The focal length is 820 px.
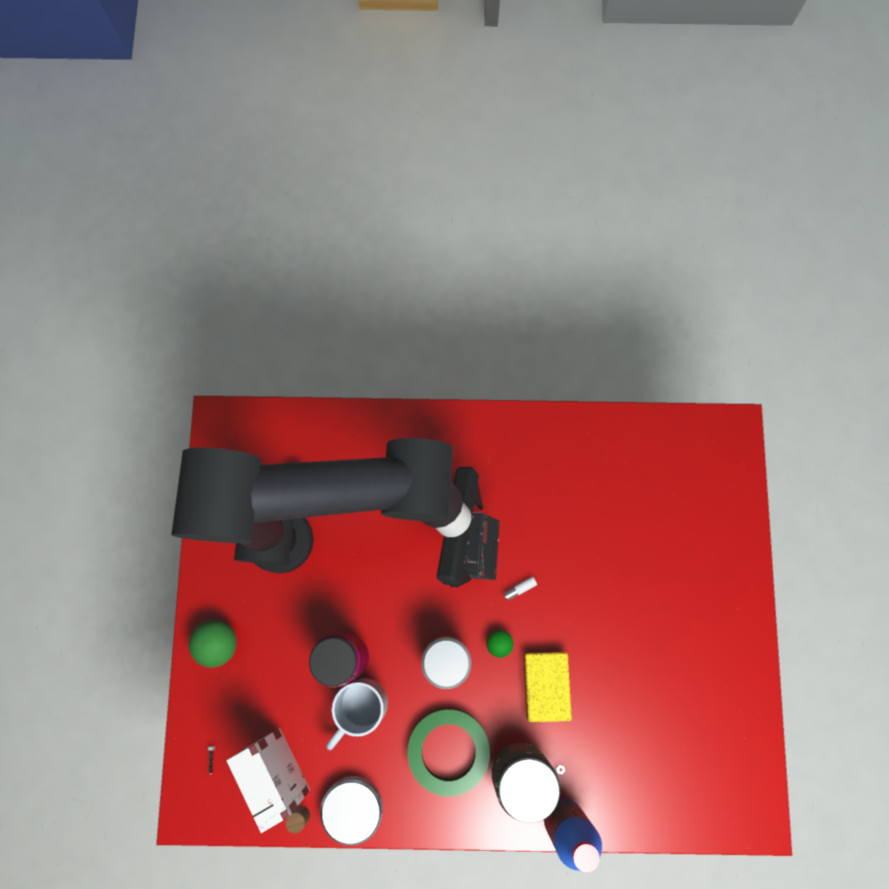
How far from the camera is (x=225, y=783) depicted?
1165 millimetres

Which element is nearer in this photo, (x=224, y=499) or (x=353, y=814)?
(x=224, y=499)

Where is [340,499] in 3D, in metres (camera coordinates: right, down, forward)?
(-0.105, 0.055, 0.831)

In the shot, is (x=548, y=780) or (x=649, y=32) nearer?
(x=548, y=780)

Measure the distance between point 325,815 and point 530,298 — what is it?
1393mm

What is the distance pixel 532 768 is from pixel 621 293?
4.561ft

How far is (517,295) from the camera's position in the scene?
212.7 cm

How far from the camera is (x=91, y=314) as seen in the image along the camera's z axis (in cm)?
211.7

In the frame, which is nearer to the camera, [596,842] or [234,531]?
[234,531]

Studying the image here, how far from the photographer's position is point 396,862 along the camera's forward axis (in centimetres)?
184.2

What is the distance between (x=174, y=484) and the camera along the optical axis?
2023mm

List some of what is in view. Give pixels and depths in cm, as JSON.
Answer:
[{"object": "can", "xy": [351, 811], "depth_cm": 112.5}, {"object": "battery", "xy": [519, 588], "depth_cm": 120.8}]

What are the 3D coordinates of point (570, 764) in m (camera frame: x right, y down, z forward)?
(0.179, 0.457, 1.170)

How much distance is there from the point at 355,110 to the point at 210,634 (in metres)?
1.609

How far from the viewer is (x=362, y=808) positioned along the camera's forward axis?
112.5cm

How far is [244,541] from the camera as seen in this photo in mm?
787

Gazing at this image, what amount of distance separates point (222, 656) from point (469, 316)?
121.2 centimetres

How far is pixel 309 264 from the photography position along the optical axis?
2.146 m
